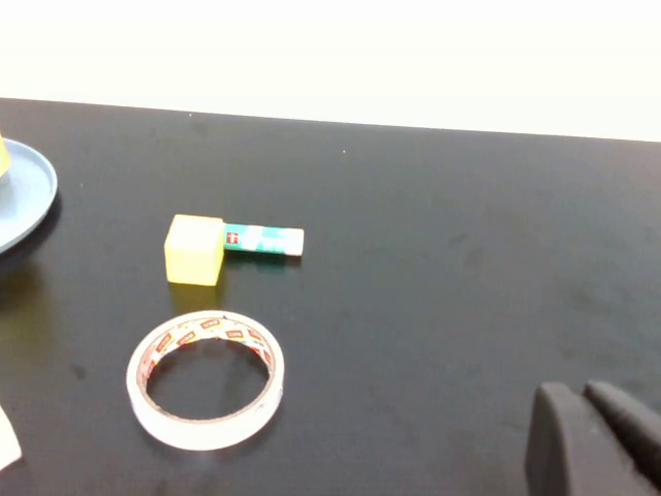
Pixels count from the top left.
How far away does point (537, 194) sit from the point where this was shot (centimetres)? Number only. 59.3
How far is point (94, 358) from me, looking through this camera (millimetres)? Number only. 402
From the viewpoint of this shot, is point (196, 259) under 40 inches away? yep
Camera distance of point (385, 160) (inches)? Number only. 24.4
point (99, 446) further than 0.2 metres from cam yep
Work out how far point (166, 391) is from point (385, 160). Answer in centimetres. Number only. 33.3
